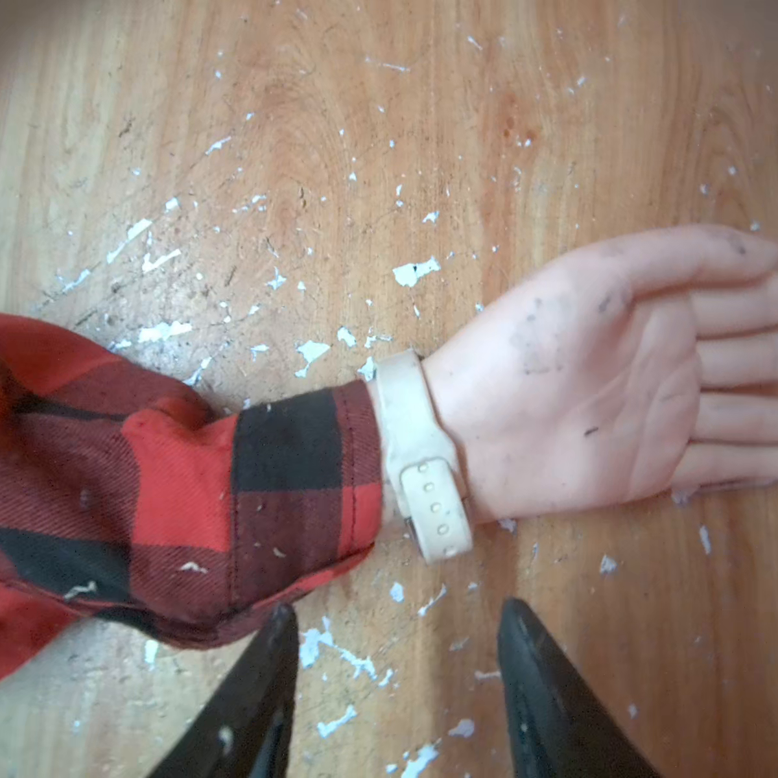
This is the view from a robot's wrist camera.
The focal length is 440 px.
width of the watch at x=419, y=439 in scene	2.1 centimetres
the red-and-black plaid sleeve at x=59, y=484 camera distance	11.2 centimetres
